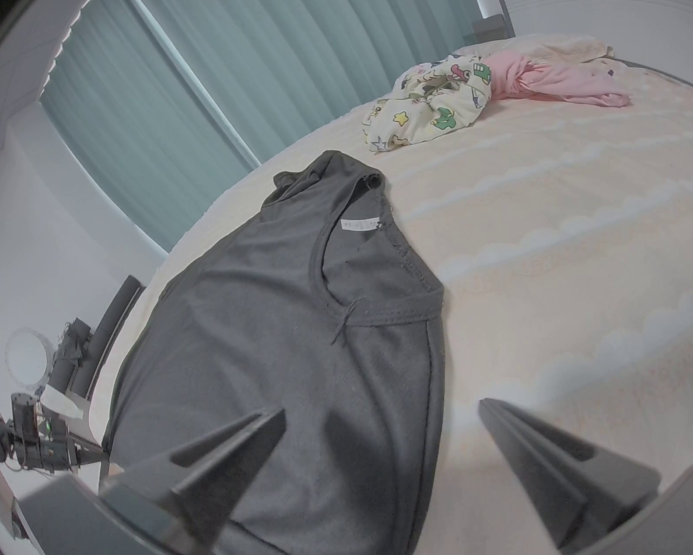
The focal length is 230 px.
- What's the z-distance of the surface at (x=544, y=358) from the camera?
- 2.7 inches
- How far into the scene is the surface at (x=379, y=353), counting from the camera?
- 4.5 inches
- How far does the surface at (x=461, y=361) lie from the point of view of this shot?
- 3.6 inches
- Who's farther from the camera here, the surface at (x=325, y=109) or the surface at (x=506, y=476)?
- The surface at (x=325, y=109)
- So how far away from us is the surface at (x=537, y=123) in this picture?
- 7.3 inches
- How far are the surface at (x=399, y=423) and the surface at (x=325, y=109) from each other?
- 68.1 inches
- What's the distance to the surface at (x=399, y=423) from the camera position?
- 3.3 inches
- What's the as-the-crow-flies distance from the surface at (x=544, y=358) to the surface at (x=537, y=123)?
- 11.3 inches
